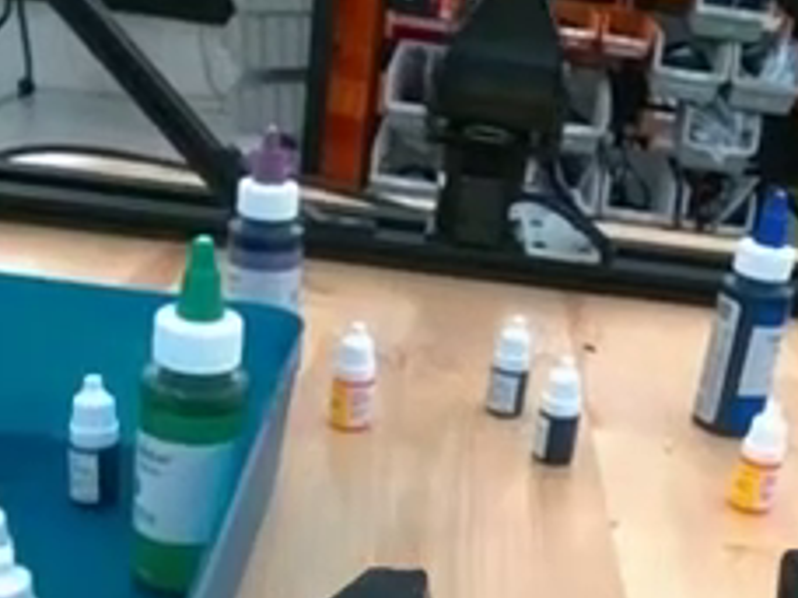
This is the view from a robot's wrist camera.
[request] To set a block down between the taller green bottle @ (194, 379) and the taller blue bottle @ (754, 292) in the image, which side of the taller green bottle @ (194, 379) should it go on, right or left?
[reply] right
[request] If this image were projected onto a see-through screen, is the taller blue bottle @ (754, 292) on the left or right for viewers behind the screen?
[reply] left
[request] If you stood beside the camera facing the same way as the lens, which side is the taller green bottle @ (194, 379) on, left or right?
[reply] left
